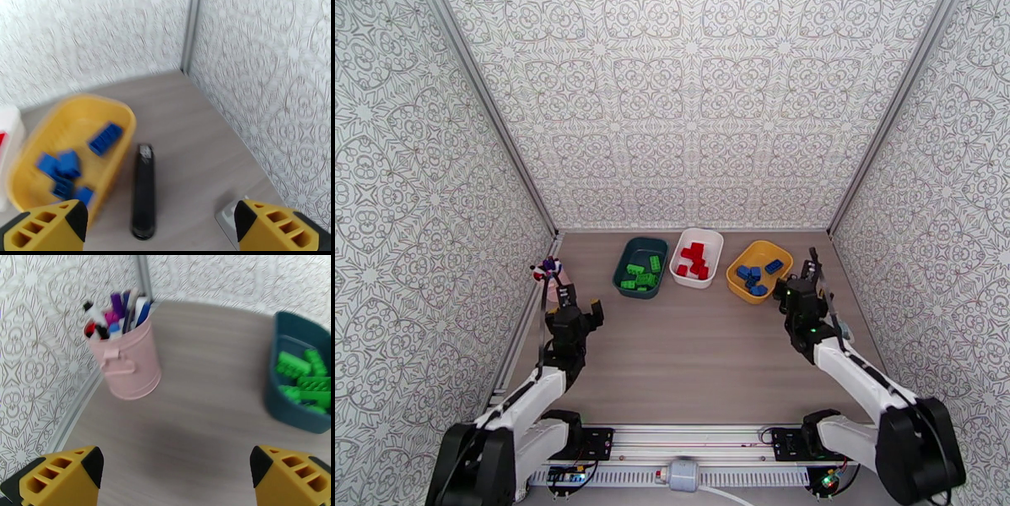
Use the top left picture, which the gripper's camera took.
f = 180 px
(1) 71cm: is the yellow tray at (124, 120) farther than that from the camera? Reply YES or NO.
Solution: NO.
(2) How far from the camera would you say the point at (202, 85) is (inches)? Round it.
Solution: I'd estimate 21in.
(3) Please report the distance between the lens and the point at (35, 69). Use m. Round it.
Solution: It's 0.34m away.
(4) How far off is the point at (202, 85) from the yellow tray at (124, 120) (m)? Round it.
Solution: About 0.32m.
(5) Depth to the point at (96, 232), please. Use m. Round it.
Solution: About 0.21m.
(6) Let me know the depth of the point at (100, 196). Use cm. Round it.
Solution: That's 19cm.
